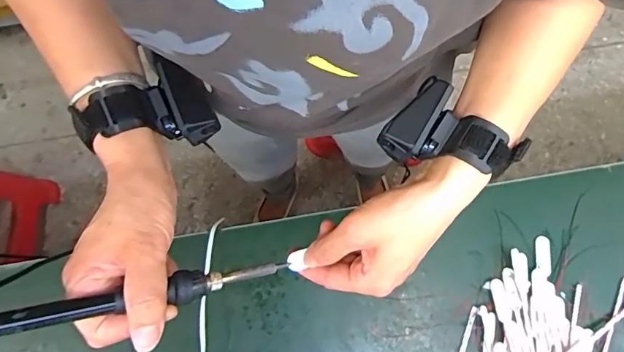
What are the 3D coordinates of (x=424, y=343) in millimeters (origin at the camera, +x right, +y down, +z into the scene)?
(126, 182, 507)

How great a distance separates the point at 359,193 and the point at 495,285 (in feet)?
2.482

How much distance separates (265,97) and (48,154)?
1273 mm

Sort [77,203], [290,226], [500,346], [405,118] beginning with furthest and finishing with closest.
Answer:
[77,203] → [290,226] → [500,346] → [405,118]

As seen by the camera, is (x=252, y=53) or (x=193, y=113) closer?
(x=252, y=53)

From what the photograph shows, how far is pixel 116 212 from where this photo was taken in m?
0.311

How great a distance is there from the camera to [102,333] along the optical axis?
302mm

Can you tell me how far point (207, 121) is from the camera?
0.362 m

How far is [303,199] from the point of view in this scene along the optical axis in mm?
1269

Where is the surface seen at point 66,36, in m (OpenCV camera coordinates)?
(-0.177, -0.102, 0.336)

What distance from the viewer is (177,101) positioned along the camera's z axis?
35.5 centimetres

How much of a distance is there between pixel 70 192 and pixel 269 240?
1009 mm

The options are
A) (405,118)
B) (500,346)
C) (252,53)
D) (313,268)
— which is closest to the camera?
(252,53)

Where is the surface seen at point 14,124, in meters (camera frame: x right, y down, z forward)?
(-0.871, -0.157, 1.410)

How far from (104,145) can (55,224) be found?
1.129 m

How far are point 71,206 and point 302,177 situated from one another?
0.650 m

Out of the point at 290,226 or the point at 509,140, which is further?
the point at 290,226

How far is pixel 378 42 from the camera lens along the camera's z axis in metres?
0.267

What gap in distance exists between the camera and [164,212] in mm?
323

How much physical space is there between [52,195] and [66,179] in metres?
0.054

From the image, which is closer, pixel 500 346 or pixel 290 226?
pixel 500 346

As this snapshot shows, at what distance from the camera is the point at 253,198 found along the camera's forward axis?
130.8cm

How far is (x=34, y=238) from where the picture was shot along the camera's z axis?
1.266m
